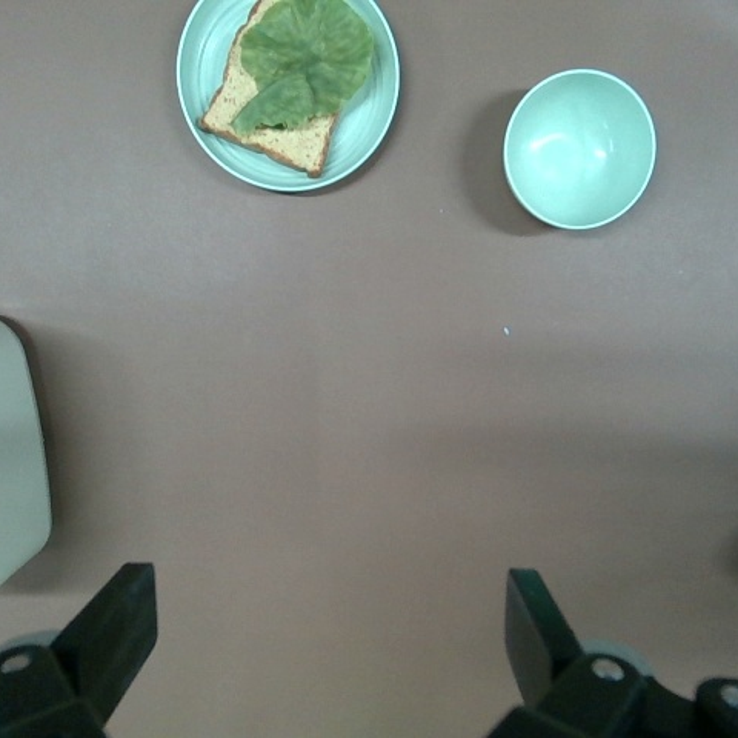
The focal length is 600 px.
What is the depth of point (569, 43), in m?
0.554
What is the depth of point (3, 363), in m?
0.527
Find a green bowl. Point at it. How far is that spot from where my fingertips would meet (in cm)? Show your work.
Where the fingertips would meet: at (331, 600), depth ≈ 16.4 cm
Green bowl: at (578, 149), depth ≈ 55.7 cm
Forward = object depth - fingertip depth = 55.7 - 16.4 = 39.3 cm
Right of the fingertips ≈ 20.7 cm
Down from the fingertips ≈ -27.5 cm
Total distance = √(forward² + right² + down²) = √(39.3² + 20.7² + (-27.5)²) = 52.2 cm
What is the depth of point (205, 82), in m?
0.535
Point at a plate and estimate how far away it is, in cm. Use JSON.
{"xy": [205, 60], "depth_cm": 53.3}
